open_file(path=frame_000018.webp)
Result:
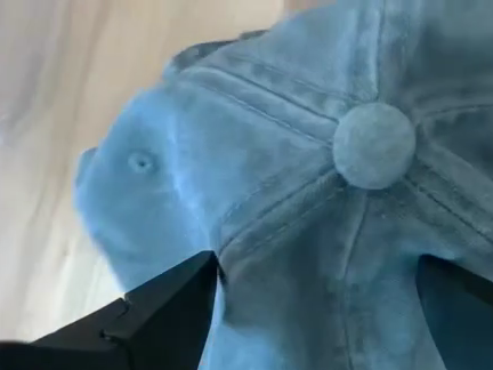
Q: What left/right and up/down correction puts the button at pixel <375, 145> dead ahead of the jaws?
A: Shift it 1.1 cm right and 3.8 cm up.
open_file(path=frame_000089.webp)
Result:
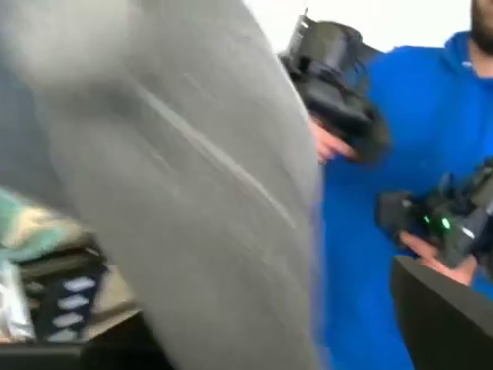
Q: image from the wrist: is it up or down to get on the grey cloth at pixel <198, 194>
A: Camera frame says up.
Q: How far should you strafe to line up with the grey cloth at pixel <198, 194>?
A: Roughly 2.6 cm left.
